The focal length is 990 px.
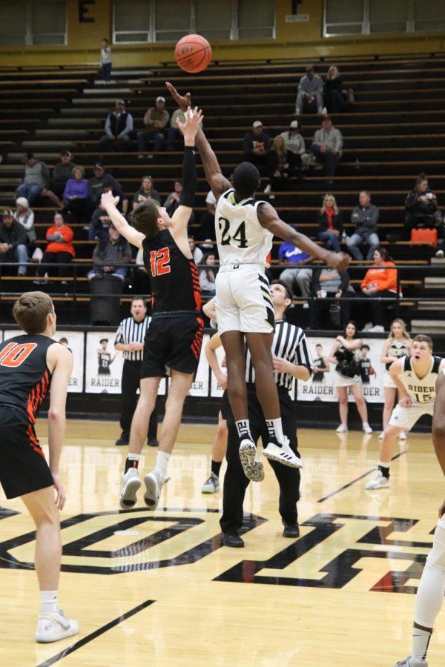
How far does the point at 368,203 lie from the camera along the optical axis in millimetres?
16344

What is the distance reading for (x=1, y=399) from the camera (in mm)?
4789

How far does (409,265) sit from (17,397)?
38.5 feet

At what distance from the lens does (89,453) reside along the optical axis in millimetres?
11617

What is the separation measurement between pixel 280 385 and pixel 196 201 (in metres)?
11.6

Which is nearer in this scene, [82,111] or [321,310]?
[321,310]

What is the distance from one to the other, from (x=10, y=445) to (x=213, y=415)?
33.2ft

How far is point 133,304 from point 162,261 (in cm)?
555

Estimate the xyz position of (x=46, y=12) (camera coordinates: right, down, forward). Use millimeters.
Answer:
(-4536, -8280, 25562)

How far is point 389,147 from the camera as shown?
19641 mm

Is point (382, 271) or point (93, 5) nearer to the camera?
point (382, 271)

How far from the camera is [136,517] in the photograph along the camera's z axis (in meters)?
7.96

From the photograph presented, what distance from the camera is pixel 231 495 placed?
7012 millimetres

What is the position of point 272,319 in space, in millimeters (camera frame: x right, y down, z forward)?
(334, -91, 6613)

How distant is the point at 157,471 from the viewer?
6848 mm

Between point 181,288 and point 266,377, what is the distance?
1.05m

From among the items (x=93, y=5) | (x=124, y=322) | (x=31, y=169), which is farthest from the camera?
(x=93, y=5)

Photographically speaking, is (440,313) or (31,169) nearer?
(440,313)

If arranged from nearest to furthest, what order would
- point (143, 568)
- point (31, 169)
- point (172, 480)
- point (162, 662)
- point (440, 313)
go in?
1. point (162, 662)
2. point (143, 568)
3. point (172, 480)
4. point (440, 313)
5. point (31, 169)

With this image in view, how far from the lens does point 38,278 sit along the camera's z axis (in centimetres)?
1625

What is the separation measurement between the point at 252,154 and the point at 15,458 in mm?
14467

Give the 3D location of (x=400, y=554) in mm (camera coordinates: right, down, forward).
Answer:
(1221, 1515, 6793)

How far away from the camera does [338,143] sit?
18750mm
